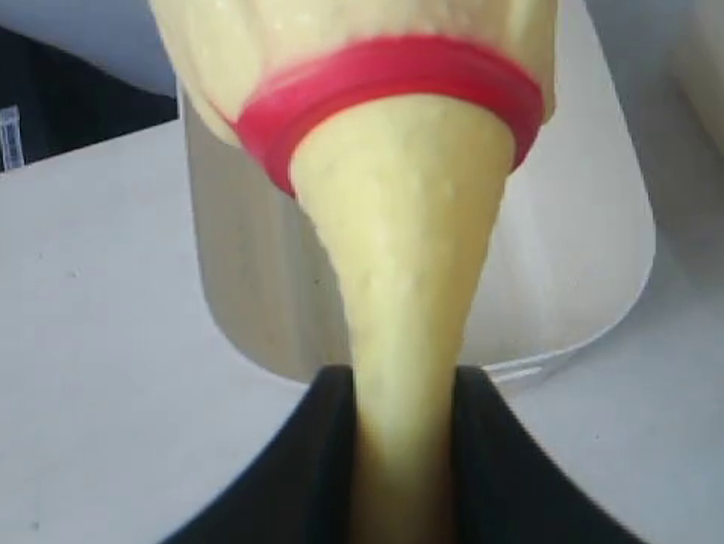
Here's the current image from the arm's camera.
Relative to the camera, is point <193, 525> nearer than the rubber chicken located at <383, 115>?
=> Yes
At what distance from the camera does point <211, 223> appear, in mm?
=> 311
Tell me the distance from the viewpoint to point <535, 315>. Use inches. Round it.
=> 16
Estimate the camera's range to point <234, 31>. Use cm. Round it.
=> 10
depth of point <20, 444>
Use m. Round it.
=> 0.41
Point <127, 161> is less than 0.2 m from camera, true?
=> No
